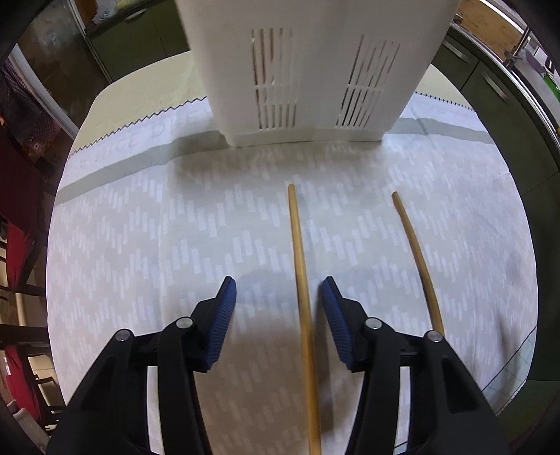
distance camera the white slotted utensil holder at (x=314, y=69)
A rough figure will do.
9 centimetres

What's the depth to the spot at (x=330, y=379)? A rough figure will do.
11 centimetres

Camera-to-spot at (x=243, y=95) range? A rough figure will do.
11 centimetres

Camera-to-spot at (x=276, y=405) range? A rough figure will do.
10 centimetres

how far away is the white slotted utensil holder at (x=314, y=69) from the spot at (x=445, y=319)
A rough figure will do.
19 centimetres

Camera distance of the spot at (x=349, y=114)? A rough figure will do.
13 centimetres

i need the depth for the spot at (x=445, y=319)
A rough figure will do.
12 centimetres

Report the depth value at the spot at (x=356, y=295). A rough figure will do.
13 centimetres

